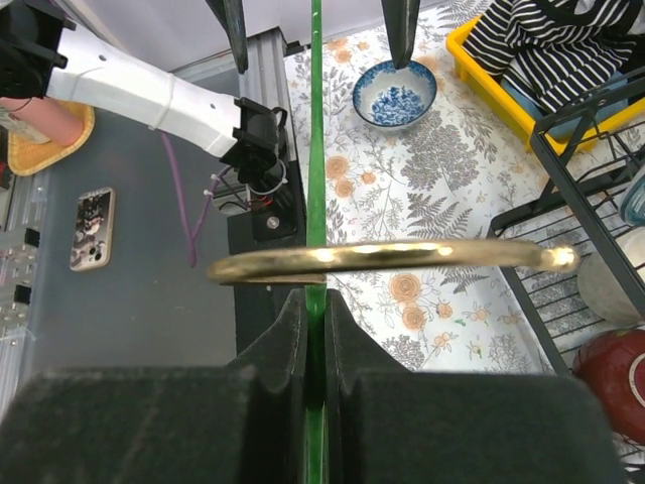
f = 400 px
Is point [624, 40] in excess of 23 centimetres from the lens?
Yep

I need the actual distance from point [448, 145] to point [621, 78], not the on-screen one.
20.8 centimetres

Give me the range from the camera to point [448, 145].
57.5 centimetres

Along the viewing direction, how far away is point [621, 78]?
44.5 centimetres

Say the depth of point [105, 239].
67.1 centimetres

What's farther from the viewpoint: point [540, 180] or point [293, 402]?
Point [540, 180]

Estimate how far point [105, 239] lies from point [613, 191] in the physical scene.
75.2 centimetres

